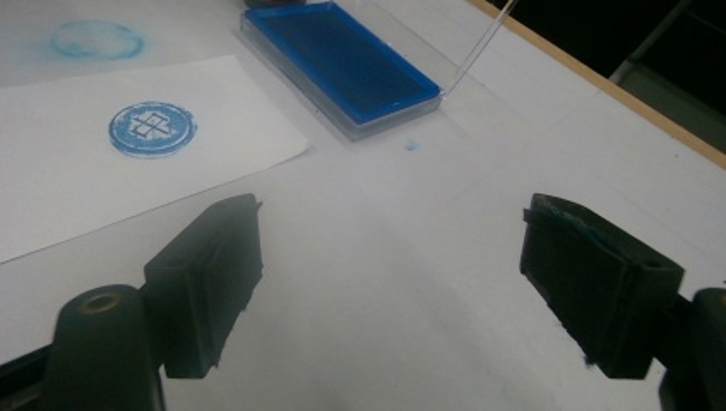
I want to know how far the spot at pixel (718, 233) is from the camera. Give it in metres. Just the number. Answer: 0.275
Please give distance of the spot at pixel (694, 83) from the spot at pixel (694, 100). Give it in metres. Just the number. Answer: 0.060
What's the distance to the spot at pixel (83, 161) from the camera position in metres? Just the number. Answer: 0.176
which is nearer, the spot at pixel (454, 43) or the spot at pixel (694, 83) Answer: spot at pixel (454, 43)
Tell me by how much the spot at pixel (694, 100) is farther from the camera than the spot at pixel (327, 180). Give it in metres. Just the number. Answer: 1.093
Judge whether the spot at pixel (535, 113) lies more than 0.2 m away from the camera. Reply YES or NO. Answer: YES
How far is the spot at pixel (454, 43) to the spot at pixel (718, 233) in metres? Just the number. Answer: 0.265
